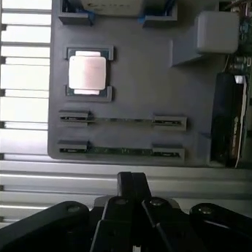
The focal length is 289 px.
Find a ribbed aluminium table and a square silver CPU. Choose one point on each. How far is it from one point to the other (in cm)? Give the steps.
Ribbed aluminium table: at (21, 32), depth ≈ 35.0 cm
Square silver CPU: at (88, 72), depth ≈ 32.7 cm
Gap across the image ≈ 9.7 cm
Depth gap = 35.0 − 32.7 = 2.3 cm
Straight-line distance = √(gap across the image² + depth gap²) = √(9.7² + 2.3²) = 10.0 cm
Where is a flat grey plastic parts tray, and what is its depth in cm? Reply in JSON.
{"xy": [130, 62], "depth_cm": 33.9}
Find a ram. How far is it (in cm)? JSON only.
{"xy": [122, 151], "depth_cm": 34.4}
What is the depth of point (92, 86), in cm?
32.8
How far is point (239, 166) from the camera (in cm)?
34.6
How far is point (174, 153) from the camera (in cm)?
32.6
